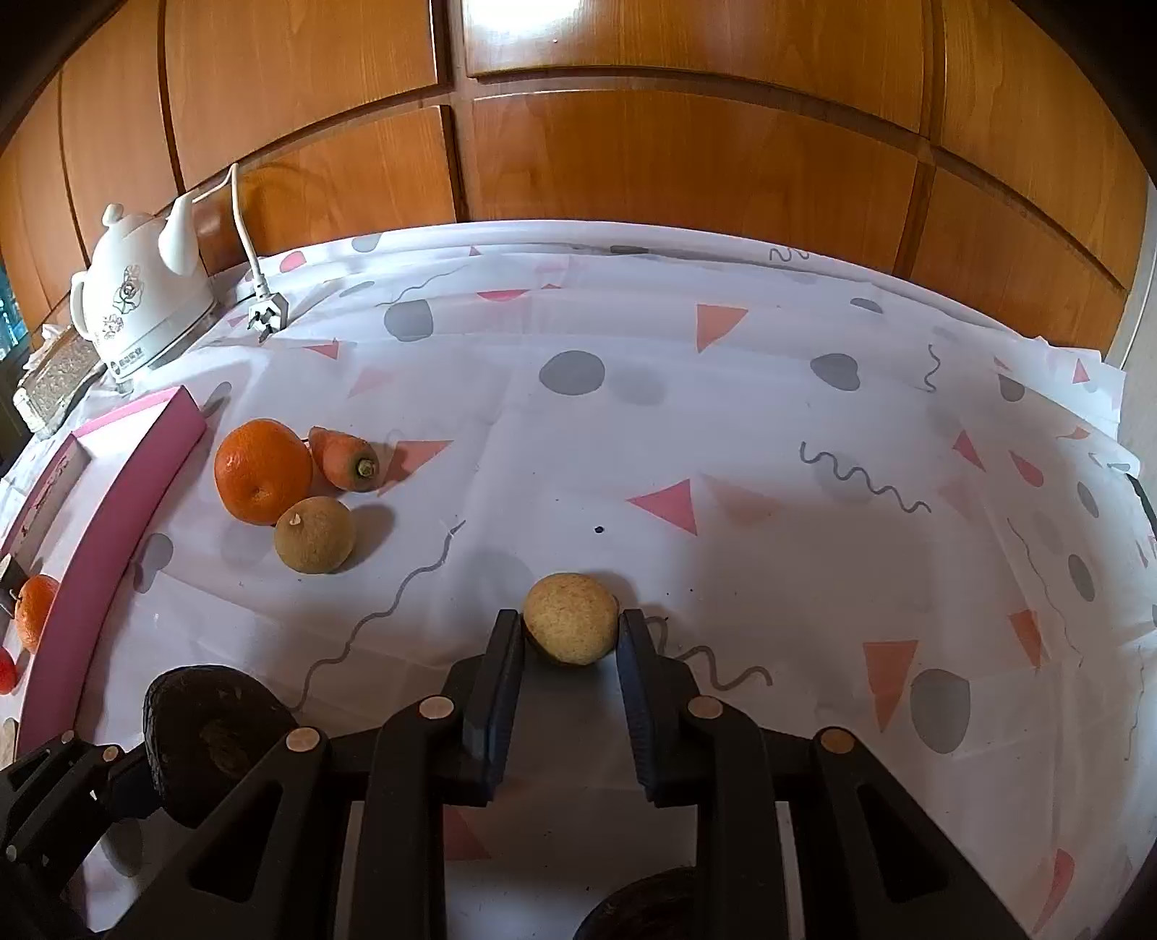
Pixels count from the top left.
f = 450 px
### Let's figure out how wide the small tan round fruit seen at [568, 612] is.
Somewhere near 24 mm.

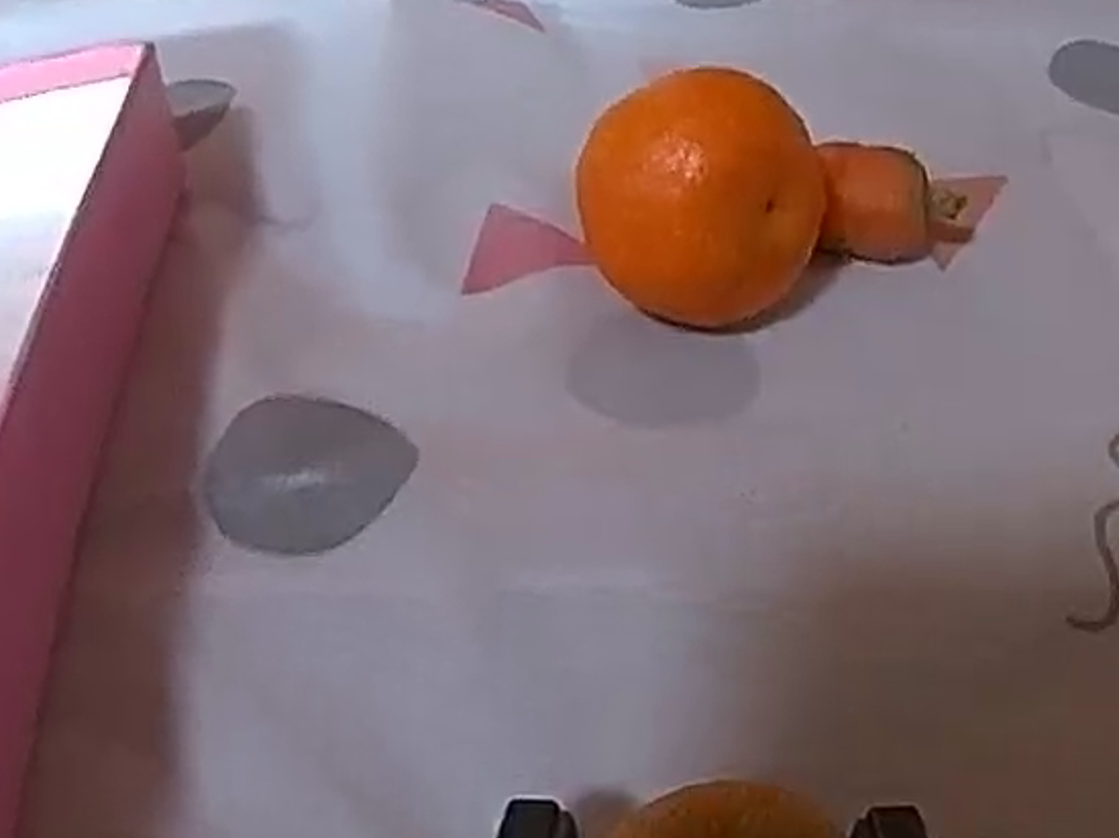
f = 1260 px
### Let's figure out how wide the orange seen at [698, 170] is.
Somewhere near 38 mm.

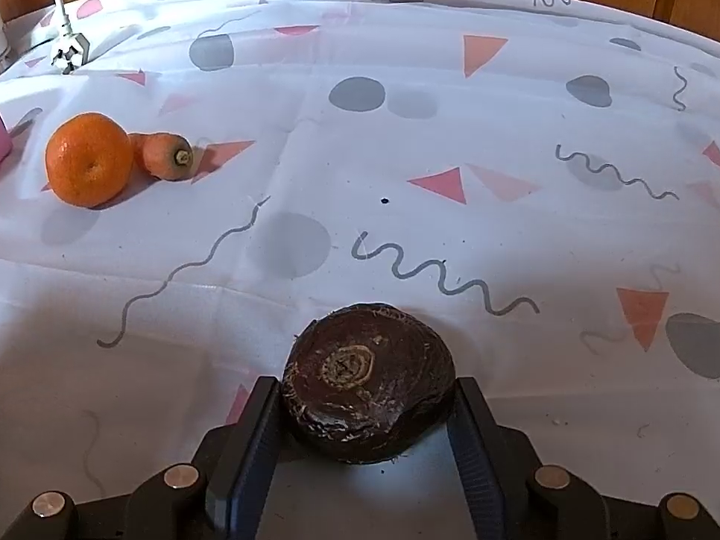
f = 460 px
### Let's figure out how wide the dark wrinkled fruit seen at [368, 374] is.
Somewhere near 41 mm.

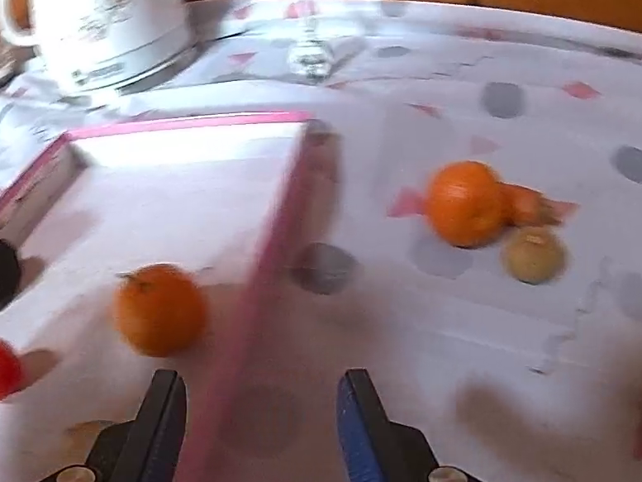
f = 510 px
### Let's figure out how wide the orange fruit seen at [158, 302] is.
Somewhere near 37 mm.

